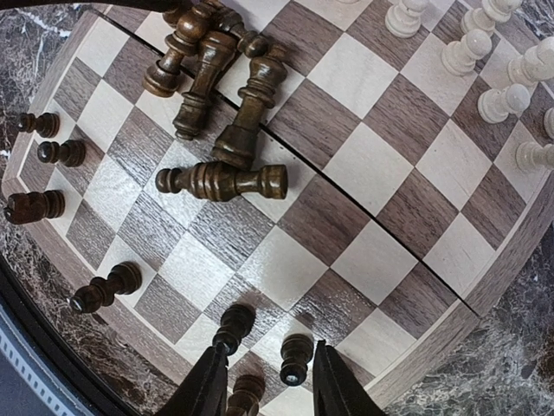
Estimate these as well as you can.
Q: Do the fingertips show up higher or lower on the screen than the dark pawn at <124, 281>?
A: lower
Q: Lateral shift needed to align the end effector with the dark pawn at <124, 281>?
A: left 7.2 cm
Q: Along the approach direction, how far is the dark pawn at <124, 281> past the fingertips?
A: 4.2 cm
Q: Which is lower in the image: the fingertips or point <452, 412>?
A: point <452, 412>
